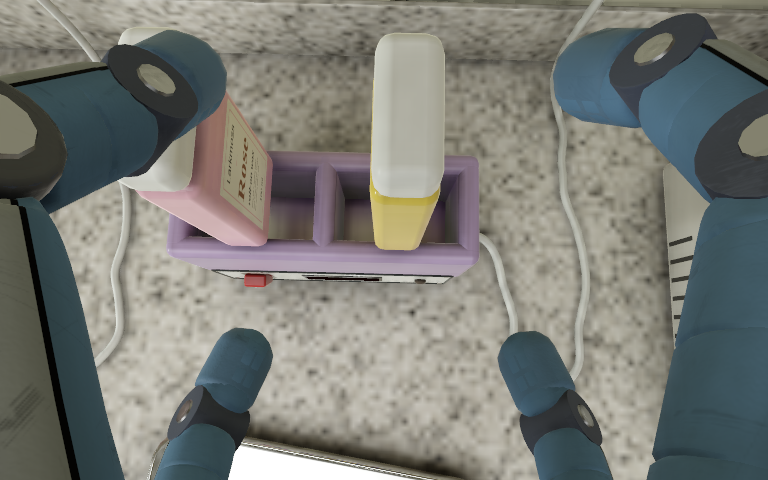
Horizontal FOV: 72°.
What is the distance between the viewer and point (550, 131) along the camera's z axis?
42.6cm

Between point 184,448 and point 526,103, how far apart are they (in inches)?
14.81

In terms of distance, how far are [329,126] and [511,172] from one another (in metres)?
0.150

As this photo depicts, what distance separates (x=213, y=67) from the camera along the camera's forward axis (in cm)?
10.6

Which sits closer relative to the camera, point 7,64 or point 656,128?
point 656,128

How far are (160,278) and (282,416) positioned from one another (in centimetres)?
14.0

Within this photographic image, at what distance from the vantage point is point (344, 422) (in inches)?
15.28

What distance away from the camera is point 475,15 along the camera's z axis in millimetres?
375

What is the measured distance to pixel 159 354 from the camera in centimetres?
39.6

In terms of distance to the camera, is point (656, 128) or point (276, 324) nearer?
point (656, 128)

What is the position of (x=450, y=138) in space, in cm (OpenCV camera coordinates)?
(5.3, -8.1, 42.5)

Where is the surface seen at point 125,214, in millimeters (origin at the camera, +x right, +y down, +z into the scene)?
(-199, -20, 408)

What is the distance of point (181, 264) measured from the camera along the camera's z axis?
40.8 centimetres

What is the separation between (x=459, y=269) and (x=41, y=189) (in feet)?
0.854

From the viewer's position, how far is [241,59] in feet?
1.431

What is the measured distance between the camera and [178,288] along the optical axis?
405 mm

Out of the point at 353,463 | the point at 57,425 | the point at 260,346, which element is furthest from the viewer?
the point at 353,463

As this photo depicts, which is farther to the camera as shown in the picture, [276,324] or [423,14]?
[276,324]

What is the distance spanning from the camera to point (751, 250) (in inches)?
2.08

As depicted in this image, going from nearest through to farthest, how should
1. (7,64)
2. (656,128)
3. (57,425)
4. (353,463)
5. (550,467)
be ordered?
(57,425)
(656,128)
(550,467)
(353,463)
(7,64)

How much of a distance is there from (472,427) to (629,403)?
0.117 meters

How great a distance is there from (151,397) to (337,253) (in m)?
0.212

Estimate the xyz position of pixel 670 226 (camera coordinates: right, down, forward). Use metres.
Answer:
(0.213, -0.010, 0.394)
